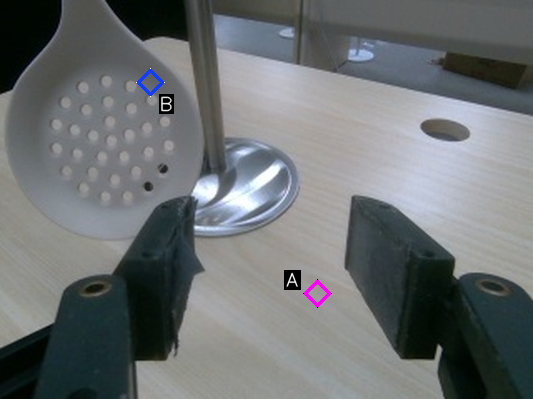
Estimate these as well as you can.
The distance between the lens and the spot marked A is 246 millimeters.
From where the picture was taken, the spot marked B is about 180 millimeters away.
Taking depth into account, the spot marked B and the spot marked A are 167 millimeters apart.
